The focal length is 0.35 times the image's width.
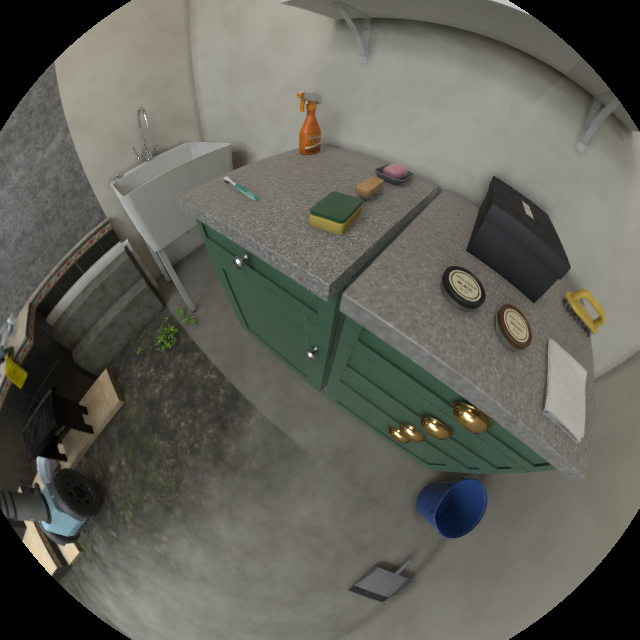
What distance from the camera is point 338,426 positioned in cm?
98.1

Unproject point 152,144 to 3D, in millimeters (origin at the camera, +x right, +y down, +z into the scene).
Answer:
(-1011, -1060, 775)

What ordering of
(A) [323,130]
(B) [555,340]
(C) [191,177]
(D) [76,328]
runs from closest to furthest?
1. (B) [555,340]
2. (A) [323,130]
3. (C) [191,177]
4. (D) [76,328]

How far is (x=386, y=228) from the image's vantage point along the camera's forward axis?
14.79 inches

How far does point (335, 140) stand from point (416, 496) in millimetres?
1591

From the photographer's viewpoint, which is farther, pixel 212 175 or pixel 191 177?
pixel 212 175

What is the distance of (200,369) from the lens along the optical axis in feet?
3.568

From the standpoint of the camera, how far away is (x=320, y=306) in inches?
16.22

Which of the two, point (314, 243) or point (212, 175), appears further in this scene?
point (212, 175)

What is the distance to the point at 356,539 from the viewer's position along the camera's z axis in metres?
0.671

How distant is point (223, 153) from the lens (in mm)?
768

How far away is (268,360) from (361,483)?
780mm

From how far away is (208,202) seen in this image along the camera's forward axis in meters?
0.417

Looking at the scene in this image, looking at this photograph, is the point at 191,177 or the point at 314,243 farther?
the point at 191,177

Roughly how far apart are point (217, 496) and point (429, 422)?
3.303 ft

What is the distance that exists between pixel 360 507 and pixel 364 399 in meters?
0.654

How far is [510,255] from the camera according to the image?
0.298 metres

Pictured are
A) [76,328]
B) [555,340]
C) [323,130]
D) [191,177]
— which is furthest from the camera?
[76,328]

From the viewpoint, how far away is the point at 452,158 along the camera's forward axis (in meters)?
0.453

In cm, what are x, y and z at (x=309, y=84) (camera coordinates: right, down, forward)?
(-3.8, -86.0, 49.0)

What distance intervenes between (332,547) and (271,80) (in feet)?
6.761

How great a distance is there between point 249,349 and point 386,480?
0.979 metres

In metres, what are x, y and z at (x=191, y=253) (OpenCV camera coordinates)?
(-1.051, -0.544, 1.568)
